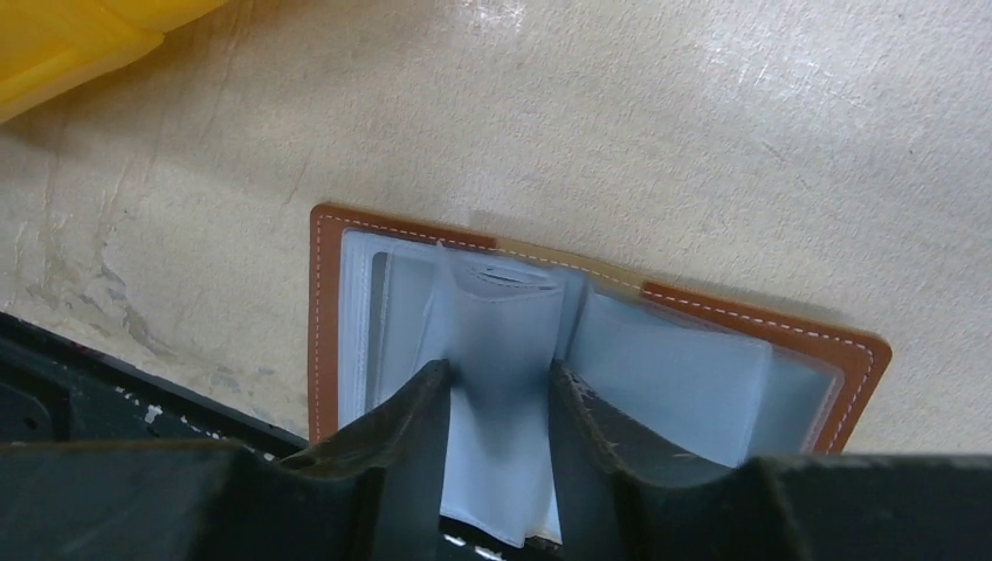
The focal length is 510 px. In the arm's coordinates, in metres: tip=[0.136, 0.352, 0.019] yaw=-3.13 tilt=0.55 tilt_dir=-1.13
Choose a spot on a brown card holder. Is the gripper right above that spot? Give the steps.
Brown card holder: pixel (848, 350)
Where the gripper would land: (498, 377)
Offset right in the picture: about 0.092 m
Offset up in the picture: about 0.014 m
Picture right, in the arm's axes = (cos(yaw), sin(yaw)) = (cos(-3.13), sin(-3.13)) = (-1.000, -0.012)
Picture up, in the arm's axes = (-sin(yaw), cos(yaw)) = (0.012, -1.000)
Move = offset right * picture right + offset up * picture up = 0.092 * (-1.000, -0.012) + 0.014 * (0.012, -1.000) = (-0.092, -0.015) m
Goal = tip + move = (0.136, 0.352) + (-0.092, -0.015) = (0.044, 0.337) m
Distance to move = sqrt((-0.092)^2 + (-0.015)^2) = 0.093 m
Lined up (within 0.02 m)? 0.093 >= 0.02, so no
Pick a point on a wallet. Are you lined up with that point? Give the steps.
Wallet: pixel (742, 379)
Where the gripper would land: (498, 377)
Offset right in the picture: about 0.067 m
Offset up in the picture: about 0.004 m
Picture right, in the arm's axes = (cos(yaw), sin(yaw)) = (cos(-3.13), sin(-3.13)) = (-1.000, -0.012)
Picture up, in the arm's axes = (-sin(yaw), cos(yaw)) = (0.012, -1.000)
Move = offset right * picture right + offset up * picture up = 0.067 * (-1.000, -0.012) + 0.004 * (0.012, -1.000) = (-0.067, -0.005) m
Goal = tip + move = (0.136, 0.352) + (-0.067, -0.005) = (0.069, 0.347) m
Distance to move = sqrt((-0.067)^2 + (-0.005)^2) = 0.067 m
Lined up (within 0.02 m)? 0.067 >= 0.02, so no
